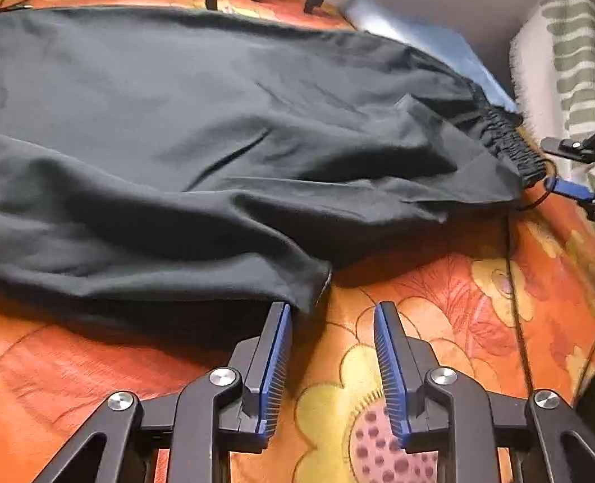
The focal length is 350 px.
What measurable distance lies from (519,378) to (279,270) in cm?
18.1

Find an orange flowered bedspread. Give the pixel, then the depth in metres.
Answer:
[452, 292], 0.206 metres

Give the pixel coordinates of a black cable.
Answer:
(514, 298)

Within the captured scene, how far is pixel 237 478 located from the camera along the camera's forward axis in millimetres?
109

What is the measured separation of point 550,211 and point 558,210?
0.04 m

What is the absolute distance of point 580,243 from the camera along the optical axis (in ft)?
1.19

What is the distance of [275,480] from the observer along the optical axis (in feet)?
0.37

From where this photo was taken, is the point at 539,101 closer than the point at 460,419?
No

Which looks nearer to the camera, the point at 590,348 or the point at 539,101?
the point at 590,348

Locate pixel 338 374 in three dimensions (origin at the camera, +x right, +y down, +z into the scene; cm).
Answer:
(1.8, 6.3, 15.1)

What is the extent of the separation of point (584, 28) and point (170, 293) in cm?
86.5

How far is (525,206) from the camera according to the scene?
329 millimetres

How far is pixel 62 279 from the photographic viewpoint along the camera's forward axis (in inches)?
4.65

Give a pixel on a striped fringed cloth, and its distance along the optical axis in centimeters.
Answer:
[575, 56], 47.0 centimeters

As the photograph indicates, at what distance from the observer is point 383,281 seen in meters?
0.19

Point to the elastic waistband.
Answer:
(514, 142)

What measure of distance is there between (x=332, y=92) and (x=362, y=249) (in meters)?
0.15

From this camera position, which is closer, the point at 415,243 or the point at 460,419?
the point at 460,419

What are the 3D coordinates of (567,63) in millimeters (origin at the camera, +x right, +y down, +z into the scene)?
(573, -378, 487)

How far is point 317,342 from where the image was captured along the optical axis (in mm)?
158

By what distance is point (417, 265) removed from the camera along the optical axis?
0.21m
